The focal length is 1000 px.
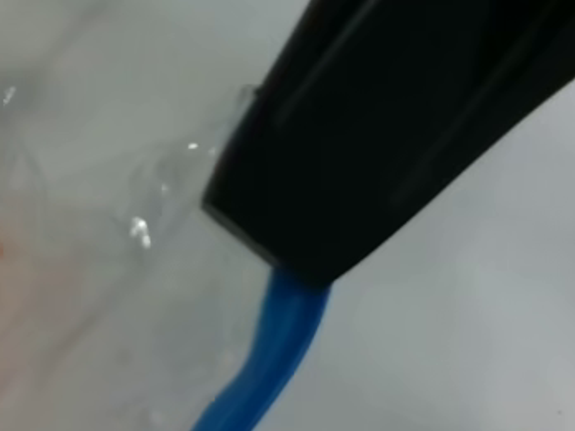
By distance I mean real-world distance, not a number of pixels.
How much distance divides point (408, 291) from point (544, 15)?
166 millimetres

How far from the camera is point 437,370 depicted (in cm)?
27.7

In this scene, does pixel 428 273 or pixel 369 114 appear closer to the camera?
pixel 369 114

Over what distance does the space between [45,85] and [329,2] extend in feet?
0.571

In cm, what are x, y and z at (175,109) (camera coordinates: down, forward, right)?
(-3.1, 29.2, -3.2)

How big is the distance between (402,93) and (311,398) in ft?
0.494

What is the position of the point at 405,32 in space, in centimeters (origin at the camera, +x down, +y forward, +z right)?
(-2.3, 13.1, 1.5)

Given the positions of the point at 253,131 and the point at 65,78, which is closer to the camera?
the point at 253,131

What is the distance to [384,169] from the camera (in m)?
0.136

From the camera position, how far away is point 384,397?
0.271m

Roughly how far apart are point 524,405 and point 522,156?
3.18 inches

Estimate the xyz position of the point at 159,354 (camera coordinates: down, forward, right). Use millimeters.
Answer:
(37, 265, -34)

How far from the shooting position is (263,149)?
0.138m

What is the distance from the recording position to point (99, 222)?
27.6 cm

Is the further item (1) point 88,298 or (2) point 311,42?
(1) point 88,298

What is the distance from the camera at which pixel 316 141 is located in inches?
5.35

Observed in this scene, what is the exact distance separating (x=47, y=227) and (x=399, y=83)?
16.2 cm

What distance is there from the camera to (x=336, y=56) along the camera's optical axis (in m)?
0.133

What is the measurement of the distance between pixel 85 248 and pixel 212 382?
2.00 inches

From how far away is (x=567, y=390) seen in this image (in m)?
0.278

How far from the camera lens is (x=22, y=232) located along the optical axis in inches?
10.60
